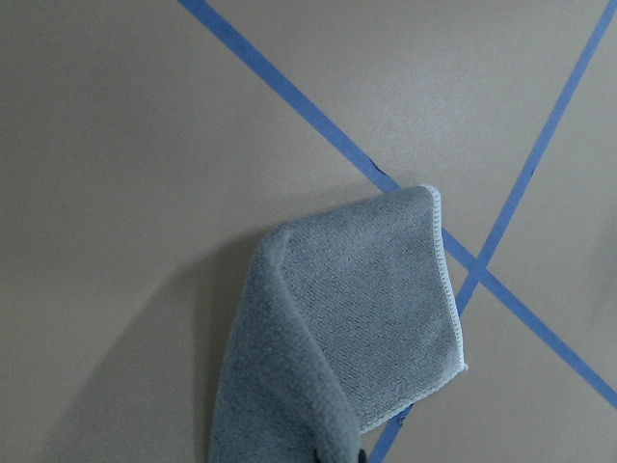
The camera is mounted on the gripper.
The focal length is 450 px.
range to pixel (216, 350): 22.1 centimetres
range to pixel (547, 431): 31.3 centimetres
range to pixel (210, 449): 21.0 centimetres
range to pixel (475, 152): 29.2 centimetres
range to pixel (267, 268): 21.7 centimetres
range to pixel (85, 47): 20.0 centimetres
